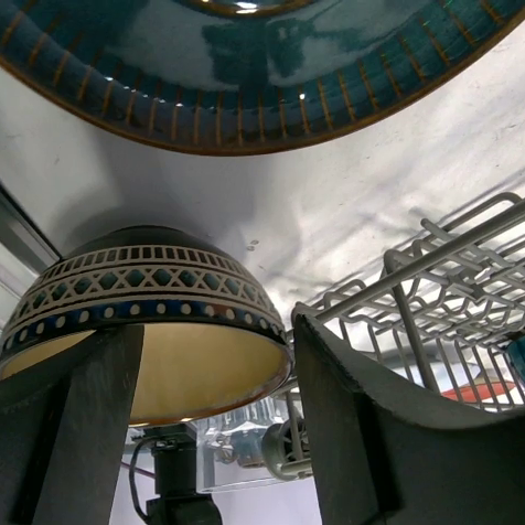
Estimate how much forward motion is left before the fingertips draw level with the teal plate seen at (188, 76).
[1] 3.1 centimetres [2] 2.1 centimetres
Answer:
[1]
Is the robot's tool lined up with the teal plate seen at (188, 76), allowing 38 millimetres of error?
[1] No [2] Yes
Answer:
[1]
